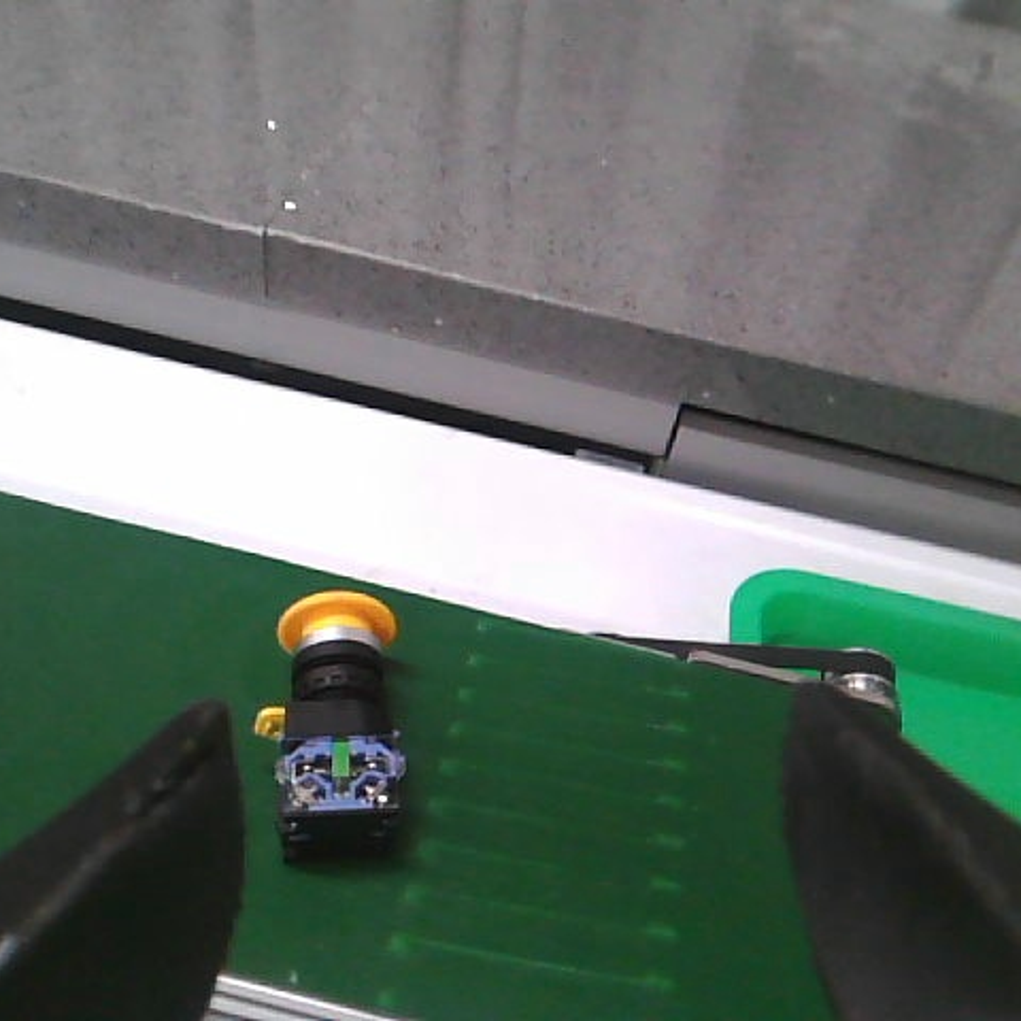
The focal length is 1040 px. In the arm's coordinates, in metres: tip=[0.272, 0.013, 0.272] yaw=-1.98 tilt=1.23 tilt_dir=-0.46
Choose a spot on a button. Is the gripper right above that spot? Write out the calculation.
Button: at (337, 732)
Where the gripper would land: below the picture
Offset right in the picture ~ -0.033 m
Offset up in the picture ~ 0.116 m
Picture right, in the arm's axes = (cos(yaw), sin(yaw)) = (cos(-1.98), sin(-1.98)) = (-0.398, -0.917)
Picture up, in the arm's axes = (-sin(yaw), cos(yaw)) = (0.917, -0.398)
Move = offset right * picture right + offset up * picture up = -0.033 * (-0.398, -0.917) + 0.116 * (0.917, -0.398) = (0.120, -0.016) m
New position = tip + move = (0.272, 0.013) + (0.120, -0.016) = (0.392, -0.003) m
Length of the move = sqrt(0.120**2 + (-0.016)**2) = 0.121 m
Lined up (within 0.02 m)? 0.121 >= 0.02, so no
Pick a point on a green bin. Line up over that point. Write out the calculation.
Green bin: at (979, 679)
Where the gripper would land: below the picture
Offset right in the picture ~ 0.246 m
Offset up in the picture ~ 0.242 m
Picture right, in the arm's axes = (cos(yaw), sin(yaw)) = (cos(-1.98), sin(-1.98)) = (-0.398, -0.917)
Picture up, in the arm's axes = (-sin(yaw), cos(yaw)) = (0.917, -0.398)
Move = offset right * picture right + offset up * picture up = 0.246 * (-0.398, -0.917) + 0.242 * (0.917, -0.398) = (0.124, -0.322) m
New position = tip + move = (0.272, 0.013) + (0.124, -0.322) = (0.396, -0.309) m
Length of the move = sqrt(0.124**2 + (-0.322)**2) = 0.345 m
Lined up before moving (within 0.02 m)? 0.345 >= 0.02, so no
